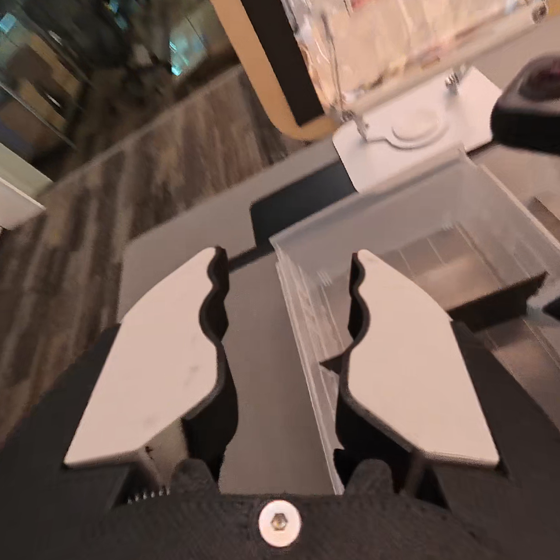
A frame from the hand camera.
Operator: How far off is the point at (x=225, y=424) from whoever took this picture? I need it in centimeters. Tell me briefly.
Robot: Depth: 7.4cm.
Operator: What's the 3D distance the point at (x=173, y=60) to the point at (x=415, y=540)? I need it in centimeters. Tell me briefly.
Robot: Around 343.2cm.
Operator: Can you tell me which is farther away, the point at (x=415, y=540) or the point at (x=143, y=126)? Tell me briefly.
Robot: I'd go with the point at (x=143, y=126).
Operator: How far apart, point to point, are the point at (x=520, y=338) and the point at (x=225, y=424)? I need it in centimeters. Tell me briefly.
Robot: My estimate is 34.1cm.
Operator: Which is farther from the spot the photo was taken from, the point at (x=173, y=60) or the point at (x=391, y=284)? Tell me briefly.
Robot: Looks like the point at (x=173, y=60).
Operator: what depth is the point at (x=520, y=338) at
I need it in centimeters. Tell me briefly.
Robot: It's roughly 32.2cm from the lens.
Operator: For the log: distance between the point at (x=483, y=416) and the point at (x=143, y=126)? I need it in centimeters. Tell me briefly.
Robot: 318.0cm
